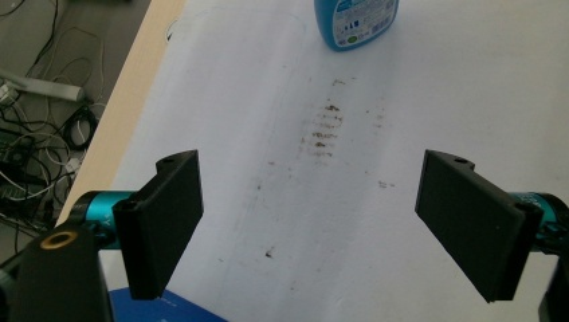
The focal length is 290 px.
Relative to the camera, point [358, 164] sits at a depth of 317 mm.
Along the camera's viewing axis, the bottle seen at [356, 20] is 305 mm out.
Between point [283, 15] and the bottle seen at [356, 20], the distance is 120 mm.
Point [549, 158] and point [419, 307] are 187 mm apart.
